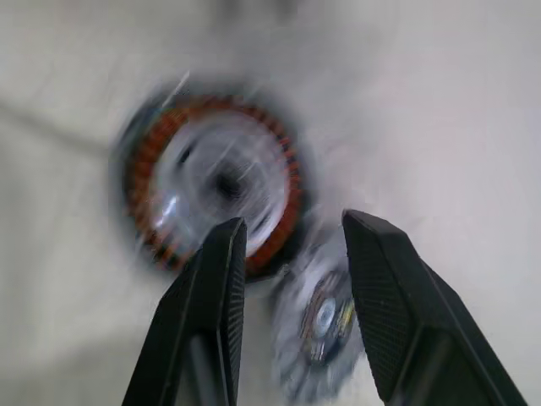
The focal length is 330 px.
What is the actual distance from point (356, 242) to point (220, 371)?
0.155 feet

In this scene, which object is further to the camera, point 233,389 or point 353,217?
point 353,217

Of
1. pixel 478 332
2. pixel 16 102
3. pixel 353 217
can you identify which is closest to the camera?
pixel 478 332

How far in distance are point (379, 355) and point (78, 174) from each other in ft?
0.411

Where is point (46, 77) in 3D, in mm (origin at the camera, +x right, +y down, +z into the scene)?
(-87, -50, 130)

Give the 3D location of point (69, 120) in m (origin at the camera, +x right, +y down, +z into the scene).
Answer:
(-0.079, -0.033, 0.133)

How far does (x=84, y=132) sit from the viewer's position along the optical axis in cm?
13.5

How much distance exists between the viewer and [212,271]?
0.233ft

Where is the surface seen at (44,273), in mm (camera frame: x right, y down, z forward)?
(-86, 27, 127)

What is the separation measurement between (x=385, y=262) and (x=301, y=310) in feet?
0.321

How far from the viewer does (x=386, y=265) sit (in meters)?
0.070

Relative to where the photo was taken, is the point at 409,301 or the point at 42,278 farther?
the point at 42,278

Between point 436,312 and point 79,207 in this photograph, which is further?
point 79,207

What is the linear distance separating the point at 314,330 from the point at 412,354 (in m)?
0.115

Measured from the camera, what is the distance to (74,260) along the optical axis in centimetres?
13.1

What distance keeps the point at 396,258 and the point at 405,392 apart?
2.6cm

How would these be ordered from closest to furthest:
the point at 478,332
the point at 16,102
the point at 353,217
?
the point at 478,332
the point at 353,217
the point at 16,102

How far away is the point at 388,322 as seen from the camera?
6.8 centimetres

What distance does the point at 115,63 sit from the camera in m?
0.143

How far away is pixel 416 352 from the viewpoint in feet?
0.197

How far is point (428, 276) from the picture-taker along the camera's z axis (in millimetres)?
67

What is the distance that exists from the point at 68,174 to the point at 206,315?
4.05 inches

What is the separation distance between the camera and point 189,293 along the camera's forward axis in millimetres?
67
